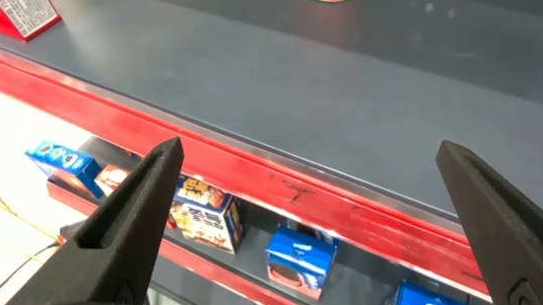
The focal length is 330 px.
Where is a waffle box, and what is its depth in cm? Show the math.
Pixel: (70, 166)
Edge pixels: (31, 149), (95, 178)
Apparent size = √((95 - 31)² + (178 - 149)²) = 70 px
True size ≈ 13.9 cm
Depth = focal length · true size / apparent size = 330 · 13.9 / 70 = 65.5 cm
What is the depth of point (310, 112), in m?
0.290
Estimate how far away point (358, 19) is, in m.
0.371
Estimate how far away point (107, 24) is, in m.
0.353
